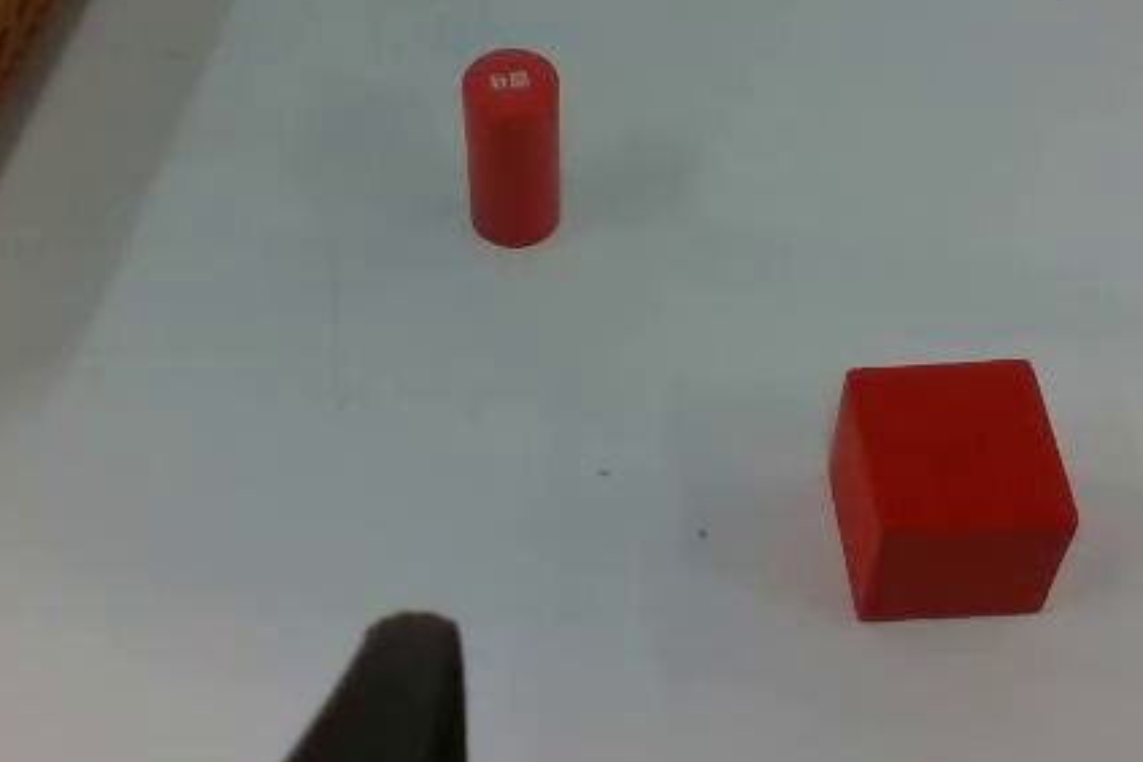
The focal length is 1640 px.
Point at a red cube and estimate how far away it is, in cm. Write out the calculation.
Position in the image: (949, 474)
Edges: (945, 366), (960, 614)
Size in pixels = sqrt((960 - 945)^2 + (614 - 366)^2) = 248 px
Actual size: about 6.4 cm
Depth = focal length * actual size / size in pixels = 1640 * 6.4 / 248 = 42.3 cm
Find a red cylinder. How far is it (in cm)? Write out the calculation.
Position in the image: (512, 90)
Edges: (467, 149), (559, 147)
Size in pixels = sqrt((559 - 467)^2 + (149 - 147)^2) = 92 px
Actual size: about 2.7 cm
Depth = focal length * actual size / size in pixels = 1640 * 2.7 / 92 = 48.1 cm
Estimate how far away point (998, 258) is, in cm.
50.1
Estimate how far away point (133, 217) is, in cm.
52.8
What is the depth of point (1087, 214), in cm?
51.1
